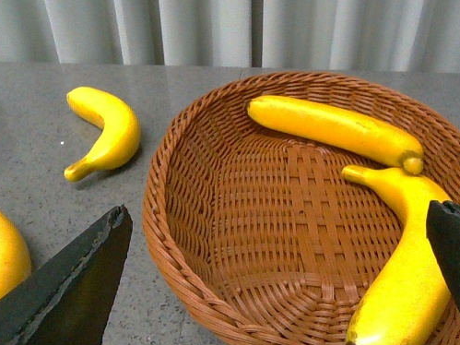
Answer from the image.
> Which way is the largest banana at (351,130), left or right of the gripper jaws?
Right.
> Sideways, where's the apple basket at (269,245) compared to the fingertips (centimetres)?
Right: 1.6 cm.
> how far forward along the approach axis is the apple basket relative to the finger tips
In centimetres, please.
12.2 cm.
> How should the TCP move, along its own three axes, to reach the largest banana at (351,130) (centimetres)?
Right: 10.2 cm, down: 11.1 cm, forward: 23.6 cm.
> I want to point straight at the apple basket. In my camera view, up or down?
Down.
